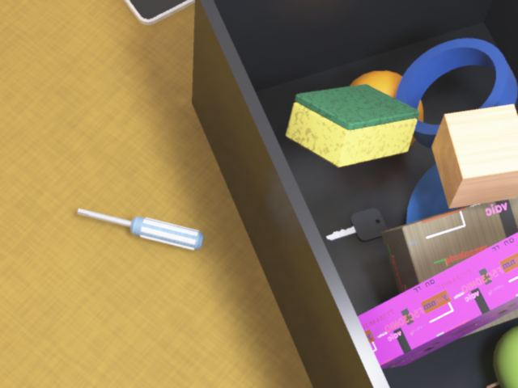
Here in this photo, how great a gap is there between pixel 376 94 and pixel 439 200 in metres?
0.128

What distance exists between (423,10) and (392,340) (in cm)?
35.6

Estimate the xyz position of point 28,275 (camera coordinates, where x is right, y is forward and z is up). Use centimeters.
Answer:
(-19.0, 93.1, -6.7)

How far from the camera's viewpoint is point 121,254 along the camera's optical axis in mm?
945

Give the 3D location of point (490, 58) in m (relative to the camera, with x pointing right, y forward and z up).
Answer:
(0.184, 0.901, 0.108)

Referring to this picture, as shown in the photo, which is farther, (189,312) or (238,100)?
(189,312)

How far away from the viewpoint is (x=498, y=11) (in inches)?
40.75

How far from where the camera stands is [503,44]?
104.6cm

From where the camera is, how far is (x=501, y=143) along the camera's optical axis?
82.5cm

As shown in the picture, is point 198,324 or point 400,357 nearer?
point 400,357

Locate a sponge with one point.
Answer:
(351,124)

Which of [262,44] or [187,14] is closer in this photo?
[262,44]

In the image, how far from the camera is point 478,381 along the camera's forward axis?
91.4cm

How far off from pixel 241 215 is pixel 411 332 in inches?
9.37

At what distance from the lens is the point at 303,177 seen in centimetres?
98.5

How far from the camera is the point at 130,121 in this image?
3.284 feet

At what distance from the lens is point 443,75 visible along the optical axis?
104.1 cm

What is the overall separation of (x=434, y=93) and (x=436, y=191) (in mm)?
108

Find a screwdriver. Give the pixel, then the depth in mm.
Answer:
[154,229], 940 mm
